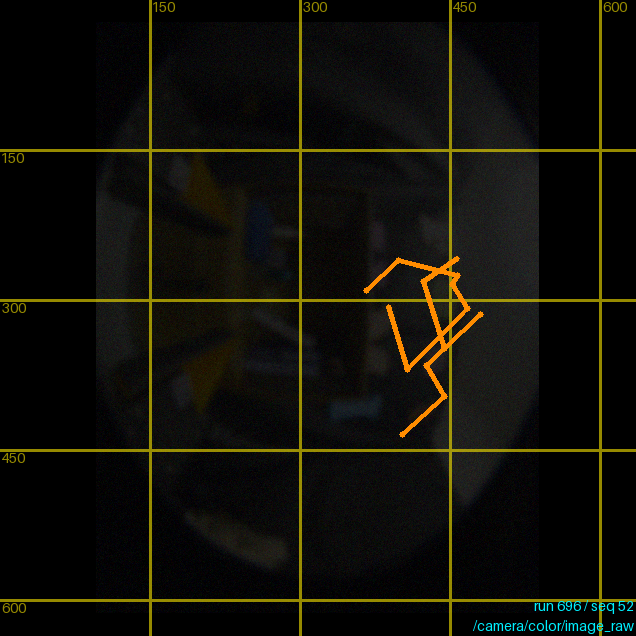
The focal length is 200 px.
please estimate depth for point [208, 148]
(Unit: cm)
56.9 centimeters
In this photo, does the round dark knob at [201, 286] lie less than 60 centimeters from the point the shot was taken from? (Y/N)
Y
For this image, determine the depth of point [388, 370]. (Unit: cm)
95.8 centimeters
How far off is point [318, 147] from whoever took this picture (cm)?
64.8 centimeters
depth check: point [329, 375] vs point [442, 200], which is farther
point [442, 200]
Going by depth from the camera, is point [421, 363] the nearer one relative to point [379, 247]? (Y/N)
N
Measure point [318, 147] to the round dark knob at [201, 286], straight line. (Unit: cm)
78.6 centimeters
